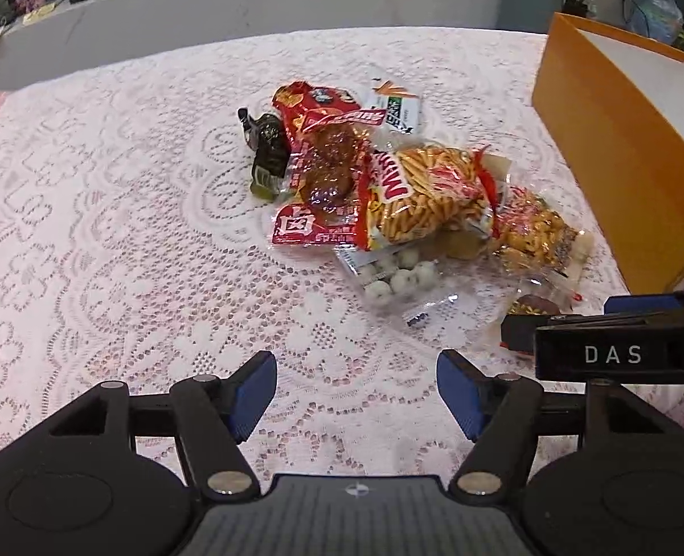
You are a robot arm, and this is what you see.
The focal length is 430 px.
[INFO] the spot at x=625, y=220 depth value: 270 mm
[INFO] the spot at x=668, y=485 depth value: 48 mm
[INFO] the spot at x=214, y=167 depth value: 337 mm
